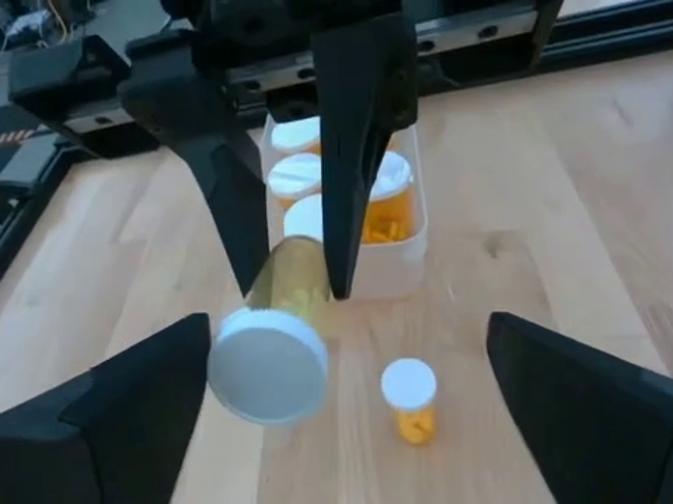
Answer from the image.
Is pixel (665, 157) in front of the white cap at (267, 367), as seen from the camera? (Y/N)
N
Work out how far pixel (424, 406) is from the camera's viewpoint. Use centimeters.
Approximately 21.4 cm.
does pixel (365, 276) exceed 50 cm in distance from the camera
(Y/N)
N
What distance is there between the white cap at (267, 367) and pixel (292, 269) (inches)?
Just about 1.7 in.
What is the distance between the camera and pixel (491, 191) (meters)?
I'd say 0.373 m.
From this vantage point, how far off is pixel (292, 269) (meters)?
About 0.131 m.
